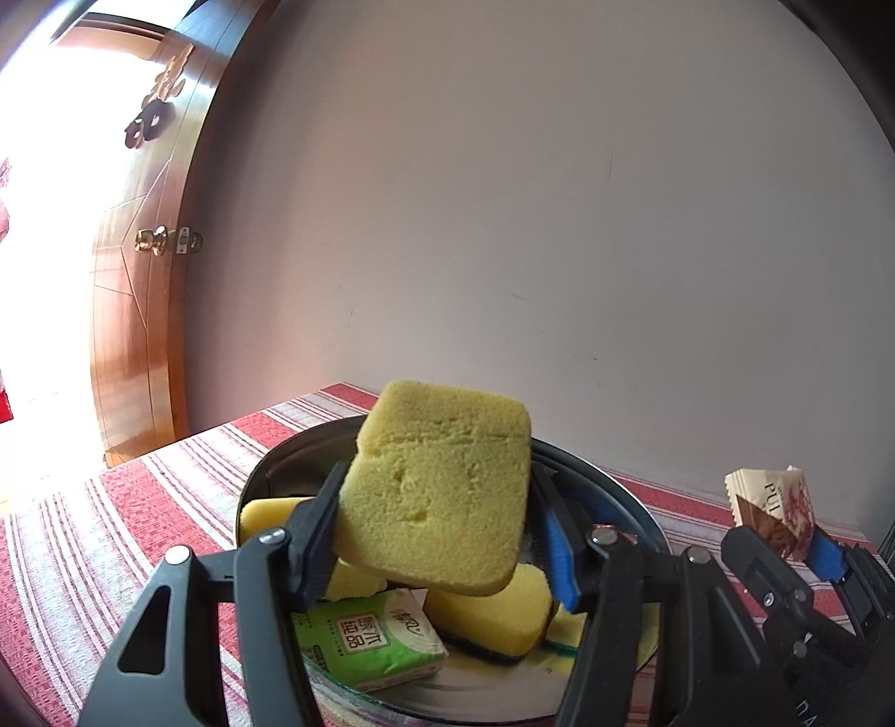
the yellow sponge at (433, 495) width (real) ... 5.4 cm
the green packet at (377, 642) to the yellow sponge at (433, 495) straight line ... 10.4 cm
the green packet or the yellow sponge at (433, 495) nearer camera ... the yellow sponge
